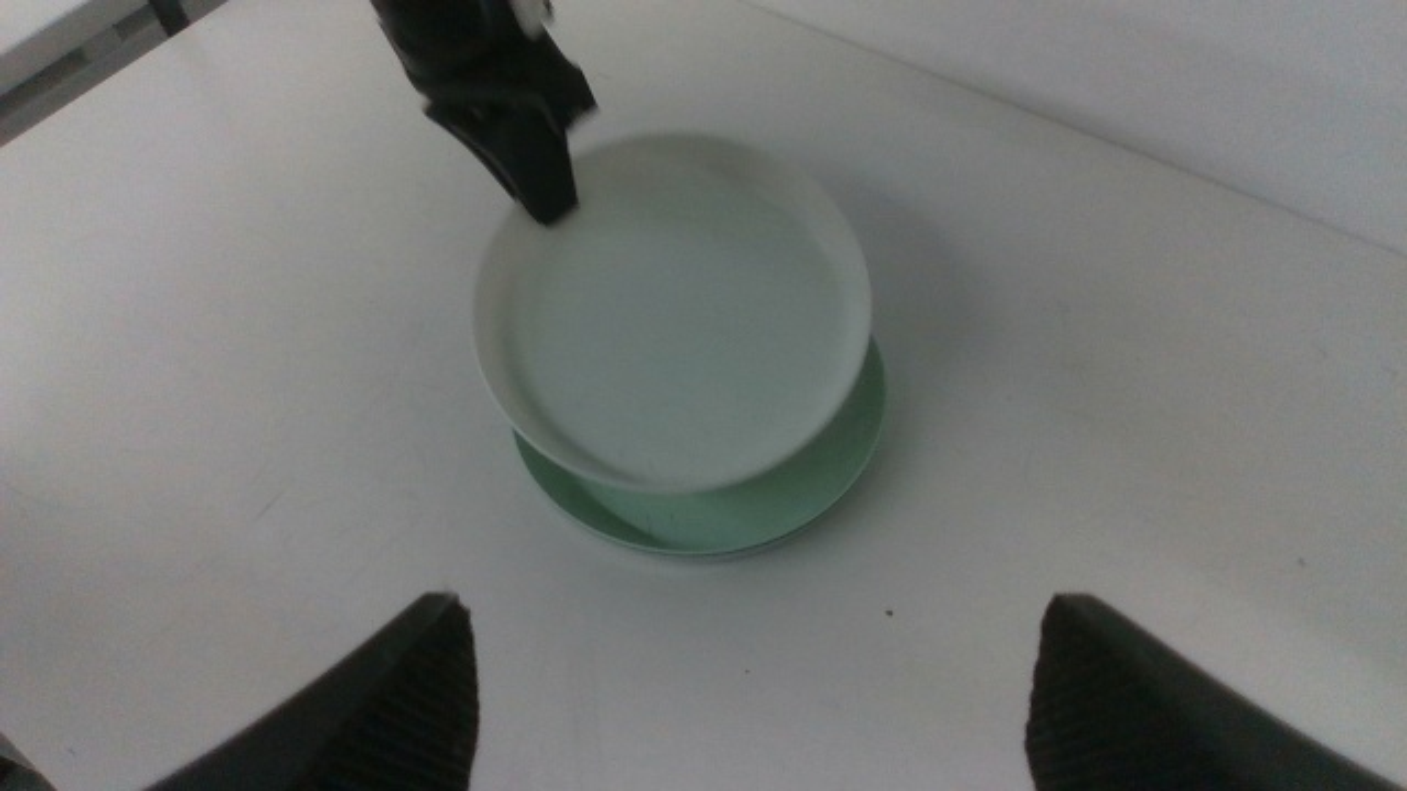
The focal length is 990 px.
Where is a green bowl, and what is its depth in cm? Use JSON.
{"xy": [748, 517], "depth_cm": 46.4}
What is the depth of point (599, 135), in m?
0.64
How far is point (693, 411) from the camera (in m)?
0.46
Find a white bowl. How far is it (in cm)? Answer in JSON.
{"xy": [669, 308], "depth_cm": 48.5}
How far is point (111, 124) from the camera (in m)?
0.68
